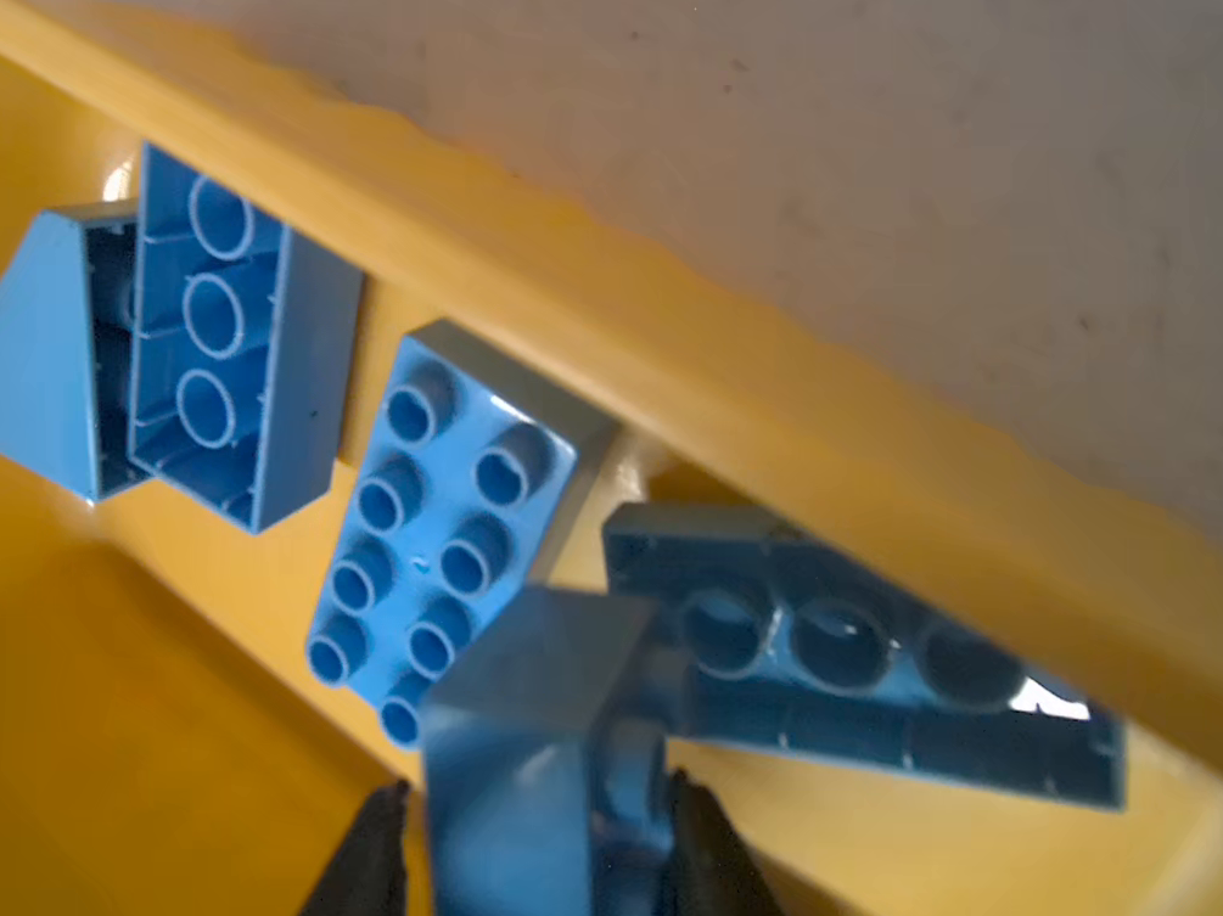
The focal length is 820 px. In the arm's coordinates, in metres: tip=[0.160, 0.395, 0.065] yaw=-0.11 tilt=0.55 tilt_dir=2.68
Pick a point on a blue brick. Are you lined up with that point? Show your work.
Blue brick: pixel (514, 905)
Where the gripper would land: (529, 825)
Error right in the picture ~ 0.004 m
Error up in the picture ~ 0.000 m
Picture right, in the arm's axes = (cos(yaw), sin(yaw)) = (cos(-0.11), sin(-0.11)) = (0.994, -0.110)
Picture up, in the arm's axes = (-sin(yaw), cos(yaw)) = (0.110, 0.994)
Move = error right * picture right + error up * picture up = 0.004 * (0.994, -0.110) + 0.000 * (0.110, 0.994) = (0.004, 0.000) m
New position = tip + move = (0.160, 0.395) + (0.004, 0.000) = (0.164, 0.395) m
Distance to move = sqrt(0.004**2 + 0.000**2) = 0.004 m
Lined up (within 0.02 m)? 0.004 < 0.02, so yes
